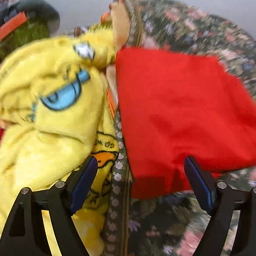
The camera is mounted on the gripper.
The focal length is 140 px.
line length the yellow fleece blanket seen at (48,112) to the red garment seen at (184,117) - 17 cm
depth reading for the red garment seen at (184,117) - 16 cm
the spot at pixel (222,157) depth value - 14 cm
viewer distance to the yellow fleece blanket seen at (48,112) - 14 cm
